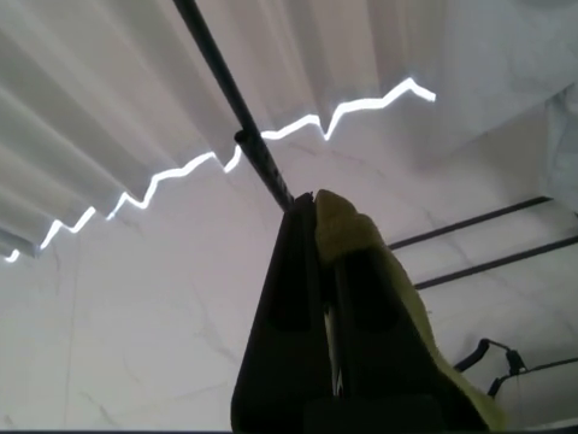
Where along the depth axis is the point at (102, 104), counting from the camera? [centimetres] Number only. 124.3
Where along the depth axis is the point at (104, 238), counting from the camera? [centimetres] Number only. 157.0
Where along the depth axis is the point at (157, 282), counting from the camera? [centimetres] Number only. 139.9
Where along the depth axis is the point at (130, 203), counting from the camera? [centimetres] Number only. 160.5
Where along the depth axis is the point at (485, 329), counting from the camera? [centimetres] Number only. 103.5
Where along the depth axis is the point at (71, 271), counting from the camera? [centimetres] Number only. 153.8
